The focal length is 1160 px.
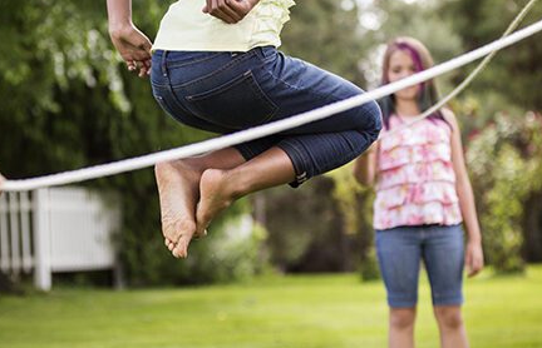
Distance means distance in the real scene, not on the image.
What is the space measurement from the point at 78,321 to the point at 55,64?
3.21 metres

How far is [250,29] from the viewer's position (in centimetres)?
309

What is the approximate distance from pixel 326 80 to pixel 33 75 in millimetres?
11089

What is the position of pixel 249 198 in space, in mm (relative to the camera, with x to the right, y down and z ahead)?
(-437, 486, 22980)

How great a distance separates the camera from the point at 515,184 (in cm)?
1643

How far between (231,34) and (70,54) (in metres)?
9.87

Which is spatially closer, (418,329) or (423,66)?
(423,66)

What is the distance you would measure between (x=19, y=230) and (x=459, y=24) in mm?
15475

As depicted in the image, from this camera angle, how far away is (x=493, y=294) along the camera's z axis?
513 inches

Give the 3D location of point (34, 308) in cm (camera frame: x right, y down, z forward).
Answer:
(-258, 147, 1254)

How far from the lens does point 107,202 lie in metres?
17.4

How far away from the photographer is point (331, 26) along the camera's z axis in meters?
27.4

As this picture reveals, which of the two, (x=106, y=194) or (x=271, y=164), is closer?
(x=271, y=164)

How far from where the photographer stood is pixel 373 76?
27.6 meters

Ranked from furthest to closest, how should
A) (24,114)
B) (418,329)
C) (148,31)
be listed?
(24,114) > (148,31) > (418,329)

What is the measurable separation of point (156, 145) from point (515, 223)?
569cm

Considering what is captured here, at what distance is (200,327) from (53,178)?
7.80m

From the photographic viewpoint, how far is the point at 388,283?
5.37 metres

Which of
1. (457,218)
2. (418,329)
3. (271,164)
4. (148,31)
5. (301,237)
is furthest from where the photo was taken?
(301,237)

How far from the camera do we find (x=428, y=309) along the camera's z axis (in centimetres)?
1111

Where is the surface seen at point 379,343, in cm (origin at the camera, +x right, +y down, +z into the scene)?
(78, 123, 839)

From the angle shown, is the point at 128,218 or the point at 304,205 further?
the point at 304,205

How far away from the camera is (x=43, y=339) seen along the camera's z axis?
30.5 feet
